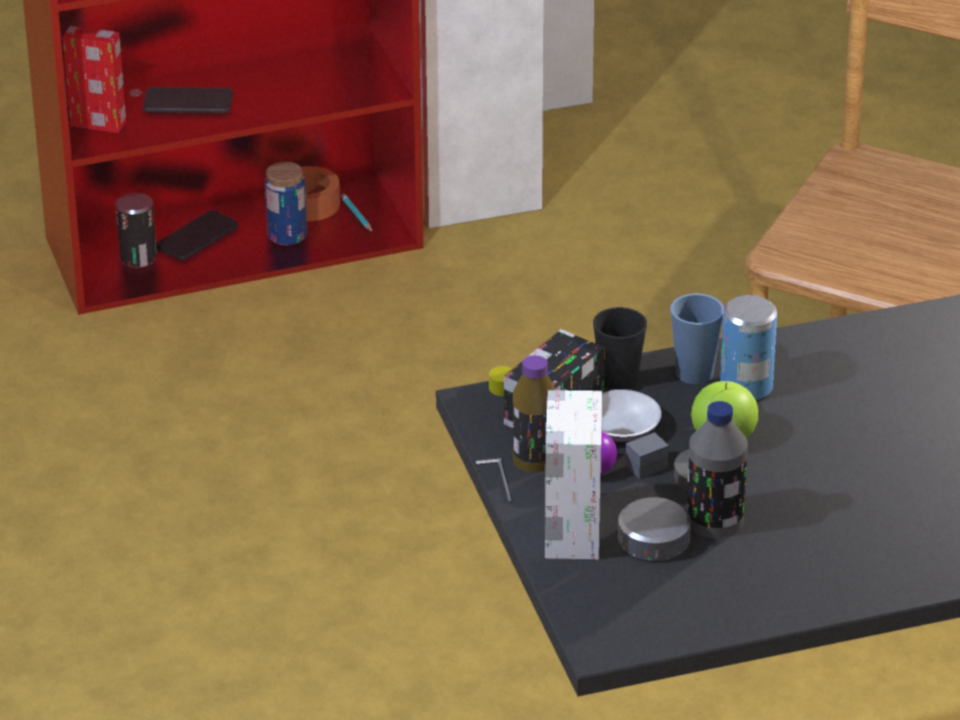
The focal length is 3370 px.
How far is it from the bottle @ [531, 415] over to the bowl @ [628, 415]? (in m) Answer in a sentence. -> The vector from the bottle @ [531, 415] to the bowl @ [628, 415] has a length of 0.18 m.
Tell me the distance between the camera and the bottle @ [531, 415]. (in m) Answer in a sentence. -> Along the camera's viewing axis, the bottle @ [531, 415] is 4.06 m out.
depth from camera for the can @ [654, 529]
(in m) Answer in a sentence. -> The photo places the can @ [654, 529] at a depth of 3.96 m.
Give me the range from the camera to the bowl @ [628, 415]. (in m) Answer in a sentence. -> In camera coordinates, the bowl @ [628, 415] has a depth of 4.19 m.
